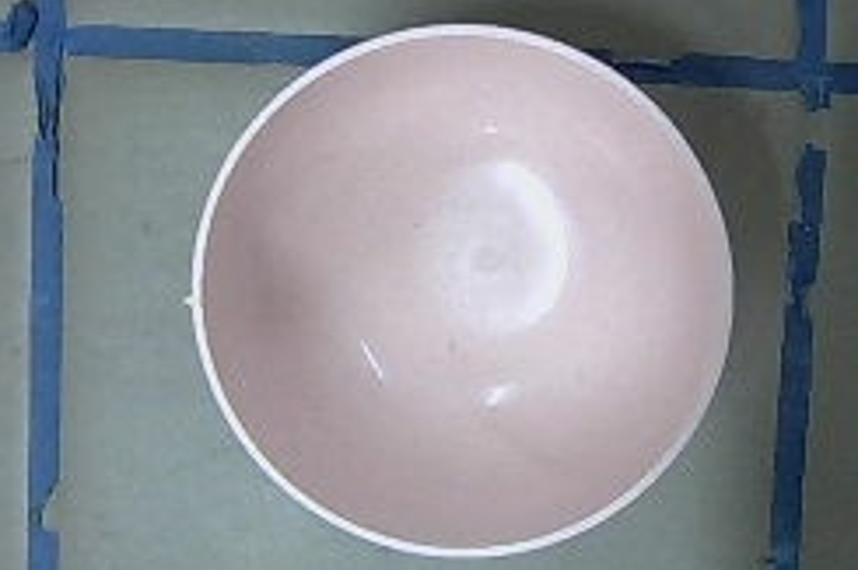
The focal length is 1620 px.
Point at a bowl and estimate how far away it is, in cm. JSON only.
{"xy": [464, 250], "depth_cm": 50.8}
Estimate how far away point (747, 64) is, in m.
0.51
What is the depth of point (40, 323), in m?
0.52
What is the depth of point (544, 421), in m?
0.50
